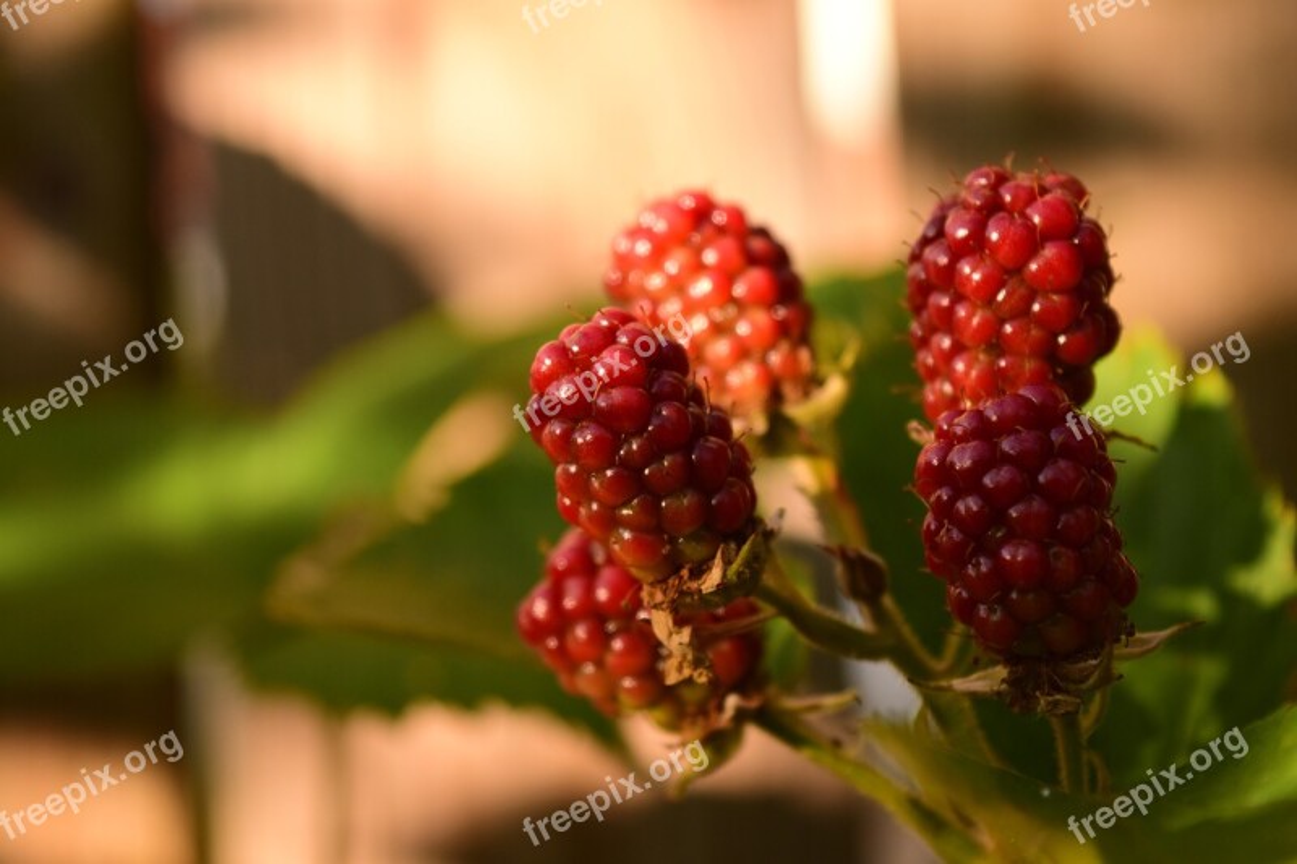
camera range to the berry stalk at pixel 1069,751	15.9 cm.
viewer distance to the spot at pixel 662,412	15.0 cm.
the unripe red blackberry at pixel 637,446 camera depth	14.9 cm.
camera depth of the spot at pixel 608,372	14.9 cm.
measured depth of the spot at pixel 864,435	22.0 cm.
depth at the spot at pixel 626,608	17.0 cm.
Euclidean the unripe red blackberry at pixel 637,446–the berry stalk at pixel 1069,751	4.2 cm.
